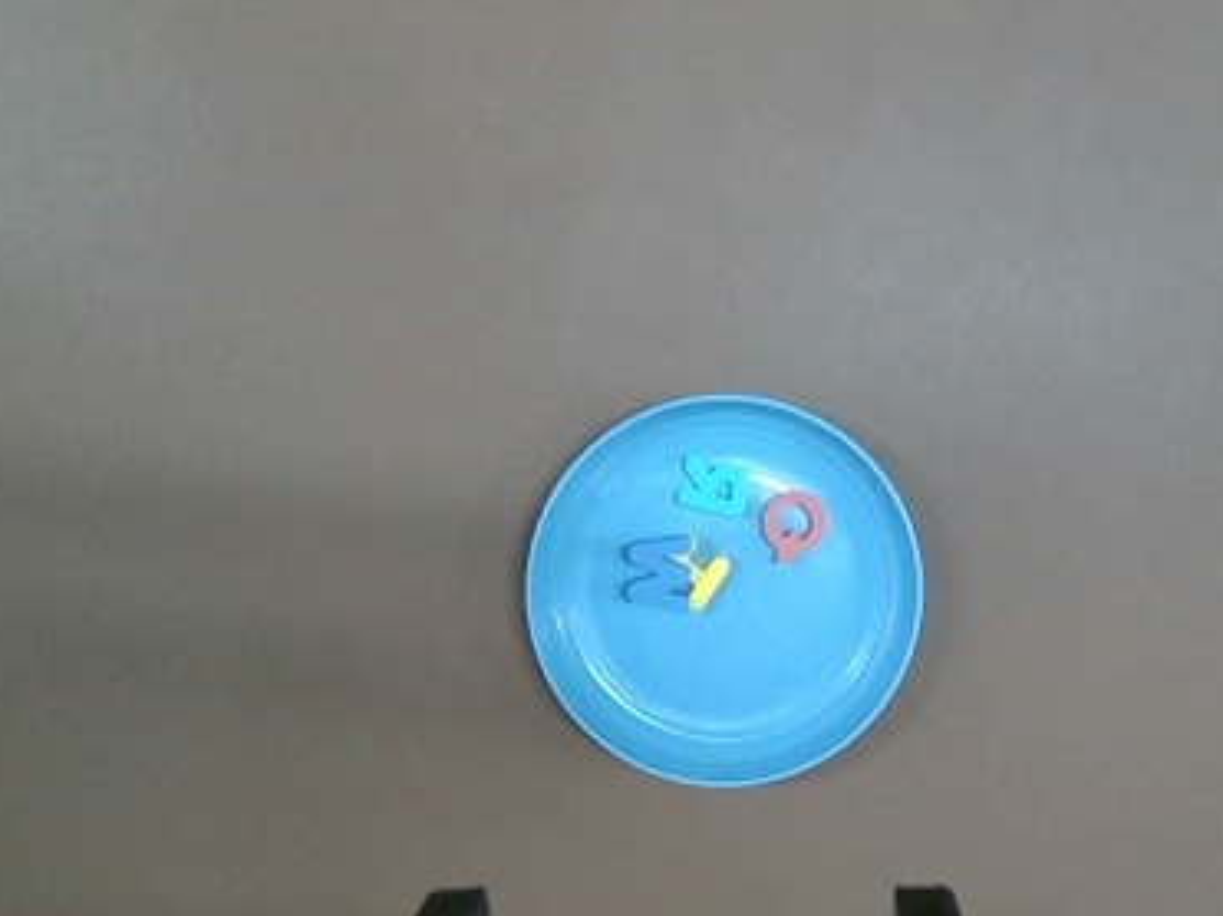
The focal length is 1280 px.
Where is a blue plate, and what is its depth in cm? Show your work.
Location: (726, 561)
Endpoints: (529, 591), (921, 591)
Size in the image = 921 − 529 = 392 px
Actual size ≈ 19.7 cm
Distance from the camera = focal length × actual size ÷ size in the image = 1280 × 19.7 ÷ 392 = 64.3 cm
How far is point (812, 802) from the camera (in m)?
0.67
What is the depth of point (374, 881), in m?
0.67
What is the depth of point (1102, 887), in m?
0.68
